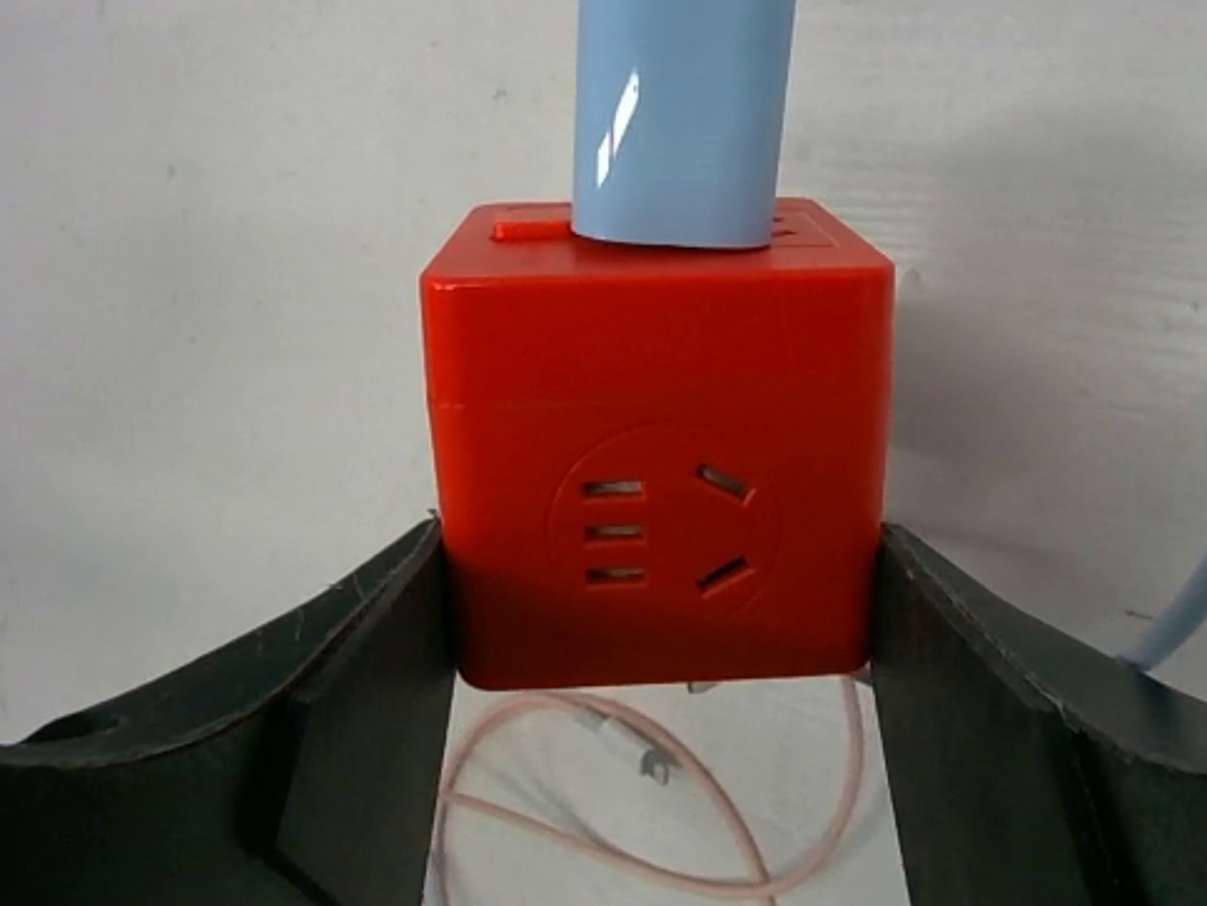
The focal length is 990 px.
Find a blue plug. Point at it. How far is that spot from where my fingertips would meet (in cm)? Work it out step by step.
Where the fingertips would meet: pixel (666, 548), depth ≈ 14.9 cm
Blue plug: pixel (689, 53), depth ≈ 11.6 cm
Forward = object depth - fingertip depth = 11.6 - 14.9 = -3.3 cm
Right of the fingertips ≈ 0.3 cm
Down from the fingertips ≈ -6.2 cm
Distance = √(forward² + right² + down²) = √((-3.3)² + 0.3² + (-6.2)²) = 7.0 cm
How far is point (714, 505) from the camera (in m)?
0.127
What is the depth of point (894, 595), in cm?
12.7
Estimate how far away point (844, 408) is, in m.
0.124
